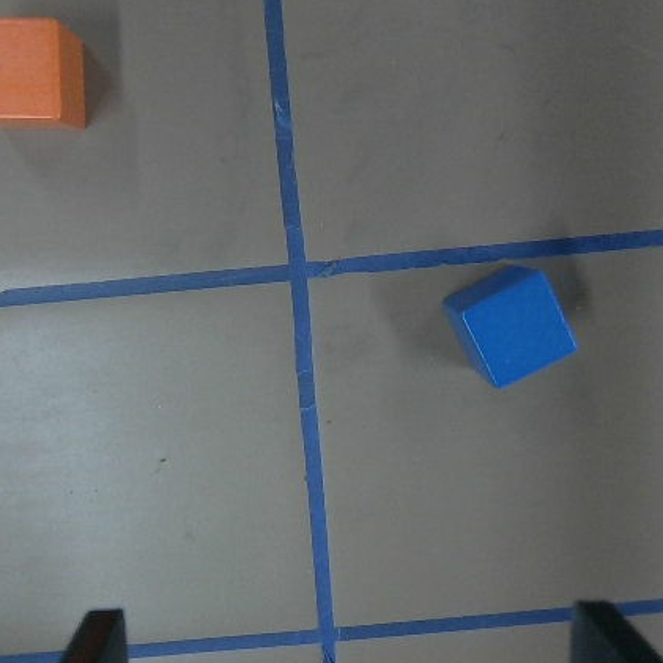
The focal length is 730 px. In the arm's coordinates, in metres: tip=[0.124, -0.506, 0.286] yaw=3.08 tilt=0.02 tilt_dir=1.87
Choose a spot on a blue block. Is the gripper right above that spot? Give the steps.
Blue block: at (509, 322)
Where the gripper would land: (307, 390)
Gap right in the picture ≈ 0.107 m
Gap up in the picture ≈ 0.044 m
Picture right, in the arm's axes = (cos(yaw), sin(yaw)) = (cos(3.08), sin(3.08)) = (-0.998, 0.062)
Picture up, in the arm's axes = (-sin(yaw), cos(yaw)) = (-0.062, -0.998)
Move = gap right * picture right + gap up * picture up = 0.107 * (-0.998, 0.062) + 0.044 * (-0.062, -0.998) = (-0.110, -0.037) m
Goal = tip + move = (0.124, -0.506) + (-0.110, -0.037) = (0.014, -0.543) m
Distance to move = sqrt((-0.110)^2 + (-0.037)^2) = 0.116 m
Lined up (within 0.02 m)? 0.116 >= 0.02, so no
